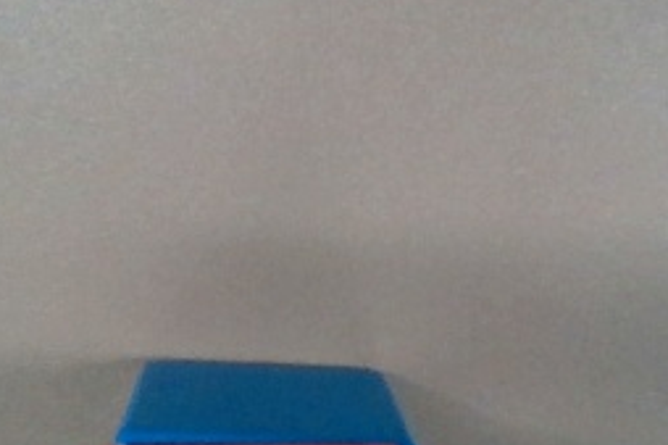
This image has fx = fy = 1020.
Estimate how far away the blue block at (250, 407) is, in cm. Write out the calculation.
Real span ≈ 4.9 cm
Edges: (129, 401), (399, 415)
Span in the image = √((399 − 129)² + (415 − 401)²) = 270 px
Distance from the camera = focal length × real span / span in the image = 1020 × 4.9 / 270 = 18.5 cm
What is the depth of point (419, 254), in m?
0.21
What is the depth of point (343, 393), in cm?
19.5
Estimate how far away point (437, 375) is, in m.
0.21
